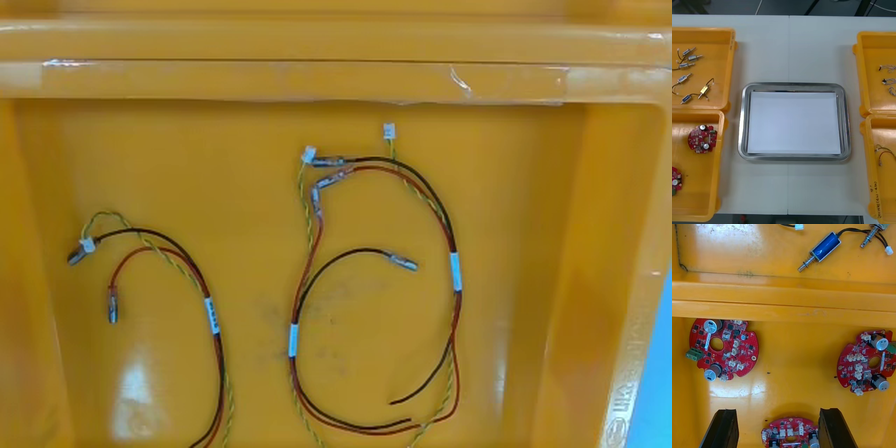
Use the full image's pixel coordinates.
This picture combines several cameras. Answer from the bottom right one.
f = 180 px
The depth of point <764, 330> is 23.2 cm.
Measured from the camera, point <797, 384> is 26.4 cm away.
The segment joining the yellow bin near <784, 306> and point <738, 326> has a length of 7.7 cm.
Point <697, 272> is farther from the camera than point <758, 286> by 5.4 cm.
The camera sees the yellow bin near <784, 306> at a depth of 15.7 cm.
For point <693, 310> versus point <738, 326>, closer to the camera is point <693, 310>.
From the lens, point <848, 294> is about 15.6 cm away.
